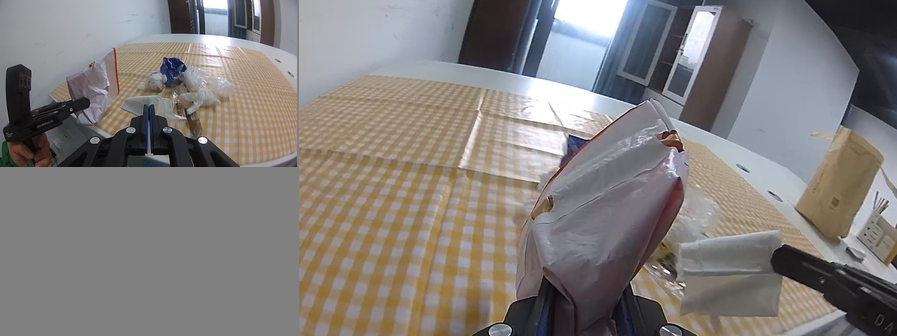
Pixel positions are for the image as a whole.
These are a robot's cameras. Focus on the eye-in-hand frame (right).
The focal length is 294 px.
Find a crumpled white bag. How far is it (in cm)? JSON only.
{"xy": [603, 216], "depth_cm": 10.0}
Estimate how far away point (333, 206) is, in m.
0.22
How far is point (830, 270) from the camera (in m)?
0.13
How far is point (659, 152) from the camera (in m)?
0.11
